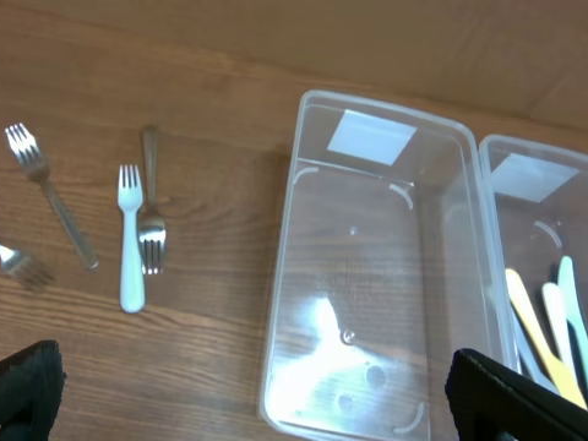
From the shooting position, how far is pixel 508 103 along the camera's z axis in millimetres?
608

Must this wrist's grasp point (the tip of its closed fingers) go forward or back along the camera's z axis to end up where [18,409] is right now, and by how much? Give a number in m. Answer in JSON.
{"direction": "back", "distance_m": 0.021}

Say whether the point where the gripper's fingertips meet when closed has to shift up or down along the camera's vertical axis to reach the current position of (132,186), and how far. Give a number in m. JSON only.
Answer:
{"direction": "up", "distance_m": 0.070}

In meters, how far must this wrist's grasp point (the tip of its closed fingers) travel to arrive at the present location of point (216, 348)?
0.283

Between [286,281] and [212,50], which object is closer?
[286,281]

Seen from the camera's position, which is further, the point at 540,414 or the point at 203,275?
the point at 203,275

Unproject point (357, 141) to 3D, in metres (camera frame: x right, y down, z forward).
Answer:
(0.070, -0.089, 0.459)

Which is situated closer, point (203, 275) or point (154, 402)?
point (154, 402)

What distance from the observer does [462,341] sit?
419mm

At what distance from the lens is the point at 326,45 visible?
0.541m

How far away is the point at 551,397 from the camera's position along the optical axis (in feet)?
0.239

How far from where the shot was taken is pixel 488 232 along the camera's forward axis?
37.3 cm

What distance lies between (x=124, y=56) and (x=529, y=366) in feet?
1.946

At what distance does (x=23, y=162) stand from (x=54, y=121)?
0.063 metres

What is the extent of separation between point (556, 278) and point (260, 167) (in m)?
0.371

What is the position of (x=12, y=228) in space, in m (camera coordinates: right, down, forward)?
(-0.276, 0.008, 0.365)

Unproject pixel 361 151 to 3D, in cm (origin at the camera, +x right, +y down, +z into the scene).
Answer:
(7.7, -8.0, 47.1)

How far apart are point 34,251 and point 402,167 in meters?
0.409

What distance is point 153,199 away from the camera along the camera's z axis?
1.365 feet

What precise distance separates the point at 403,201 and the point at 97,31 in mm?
468

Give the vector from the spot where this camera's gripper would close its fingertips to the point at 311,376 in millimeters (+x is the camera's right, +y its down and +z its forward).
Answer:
(25, 109, 272)

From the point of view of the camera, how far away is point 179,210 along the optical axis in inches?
16.47

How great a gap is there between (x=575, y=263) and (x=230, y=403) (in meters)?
0.440

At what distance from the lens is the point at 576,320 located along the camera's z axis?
1.494ft

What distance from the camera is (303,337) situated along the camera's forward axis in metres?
0.383

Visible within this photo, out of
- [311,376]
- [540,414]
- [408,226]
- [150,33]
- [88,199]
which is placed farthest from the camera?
[150,33]

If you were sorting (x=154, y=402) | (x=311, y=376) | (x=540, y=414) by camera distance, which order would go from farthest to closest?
(x=311, y=376) > (x=154, y=402) > (x=540, y=414)
